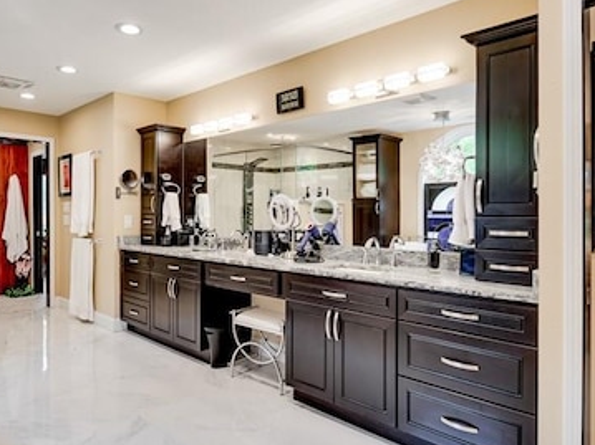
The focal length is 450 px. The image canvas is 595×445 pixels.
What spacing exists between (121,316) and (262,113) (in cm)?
270

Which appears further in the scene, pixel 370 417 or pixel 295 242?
pixel 295 242

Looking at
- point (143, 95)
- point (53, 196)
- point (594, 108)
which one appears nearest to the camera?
point (594, 108)

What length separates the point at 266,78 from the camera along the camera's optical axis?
13.6 ft

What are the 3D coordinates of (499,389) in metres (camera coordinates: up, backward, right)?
(-0.78, -2.23, 0.92)

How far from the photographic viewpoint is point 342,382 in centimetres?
281

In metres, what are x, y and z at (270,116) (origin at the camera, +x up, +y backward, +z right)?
(0.97, -4.09, -0.26)

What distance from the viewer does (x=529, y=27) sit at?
7.80 feet

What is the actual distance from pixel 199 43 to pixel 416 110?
5.76 ft

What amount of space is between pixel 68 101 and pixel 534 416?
5.34 m

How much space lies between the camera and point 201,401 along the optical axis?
3078 mm

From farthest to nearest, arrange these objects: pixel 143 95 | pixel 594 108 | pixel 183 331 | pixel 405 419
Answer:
pixel 143 95
pixel 183 331
pixel 405 419
pixel 594 108

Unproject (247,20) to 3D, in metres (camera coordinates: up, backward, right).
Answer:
(1.43, -3.14, -0.37)

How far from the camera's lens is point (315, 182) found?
3961mm

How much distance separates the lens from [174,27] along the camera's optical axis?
3.20 metres

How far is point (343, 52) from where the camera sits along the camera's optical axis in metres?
3.54

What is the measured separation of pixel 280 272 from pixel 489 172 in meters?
1.46

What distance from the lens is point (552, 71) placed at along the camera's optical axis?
202 cm

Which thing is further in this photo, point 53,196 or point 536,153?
point 53,196

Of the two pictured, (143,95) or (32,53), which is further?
(143,95)

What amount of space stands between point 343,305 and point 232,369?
4.51 feet

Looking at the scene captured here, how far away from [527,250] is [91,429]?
8.61ft

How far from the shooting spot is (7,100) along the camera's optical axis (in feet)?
16.1
